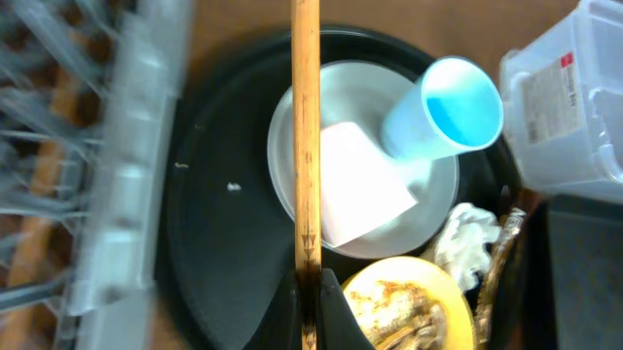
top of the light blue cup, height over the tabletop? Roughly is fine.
92 millimeters
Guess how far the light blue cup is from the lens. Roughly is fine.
279 millimeters
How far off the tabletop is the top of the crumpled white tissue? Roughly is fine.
47 millimeters
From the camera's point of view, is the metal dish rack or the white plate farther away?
The white plate
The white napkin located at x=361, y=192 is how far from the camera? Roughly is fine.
238 millimeters
